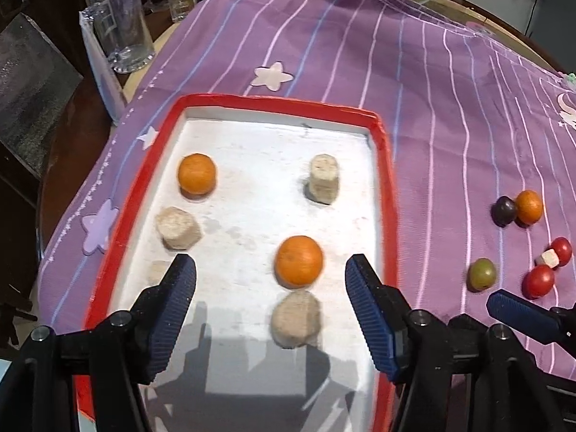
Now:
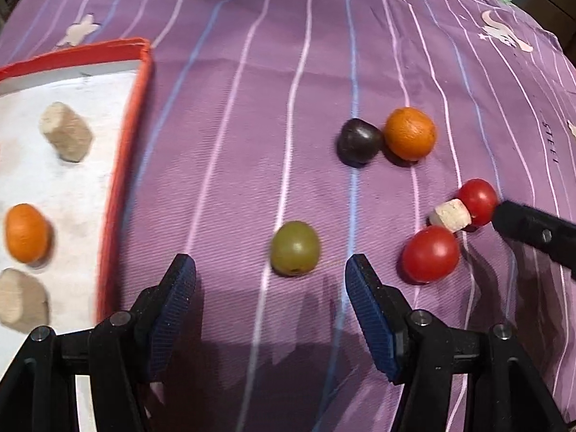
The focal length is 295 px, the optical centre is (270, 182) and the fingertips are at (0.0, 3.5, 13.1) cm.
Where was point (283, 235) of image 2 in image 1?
[478, 266]
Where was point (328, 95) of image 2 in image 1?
[482, 175]
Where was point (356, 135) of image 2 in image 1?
[506, 207]
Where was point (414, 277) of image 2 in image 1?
[531, 293]
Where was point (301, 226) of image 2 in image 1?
[486, 261]
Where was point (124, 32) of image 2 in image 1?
[325, 92]
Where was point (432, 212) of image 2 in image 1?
[538, 256]
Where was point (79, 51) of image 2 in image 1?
[309, 105]
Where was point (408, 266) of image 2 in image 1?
[529, 286]
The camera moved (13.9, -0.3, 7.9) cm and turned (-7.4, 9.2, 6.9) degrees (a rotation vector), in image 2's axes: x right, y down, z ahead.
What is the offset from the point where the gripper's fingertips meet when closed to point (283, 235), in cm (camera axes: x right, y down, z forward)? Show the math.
Match in image 1: (478, 266)
Lens distortion: too large to triangulate
Depth ≈ 14.2 cm
Right of the camera = (x - centre x) × depth / focal length = (283 - 270) × 14.2 / 295 = 0.6 cm
Down from the camera = (y - centre y) × depth / focal length = (235 - 182) × 14.2 / 295 = 2.6 cm
Offset = (right, down, depth) - fingertips = (0.6, 2.6, 14.2) - (0.0, 3.5, 13.1) = (0.6, -0.9, 1.1) cm
Would the fingertips close on that exact spot? maybe
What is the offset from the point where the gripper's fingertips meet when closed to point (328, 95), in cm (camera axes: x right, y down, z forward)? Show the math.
Match in image 1: (482, 175)
Lens distortion: too large to triangulate
Depth ≈ 20.7 cm
Right of the camera ≈ 4.2 cm
Down from the camera ≈ -6.4 cm
Offset = (right, down, depth) - fingertips = (4.2, -6.4, 20.7) - (0.0, 3.5, 13.1) = (4.2, -9.9, 7.6) cm
Would the fingertips close on that exact spot? no
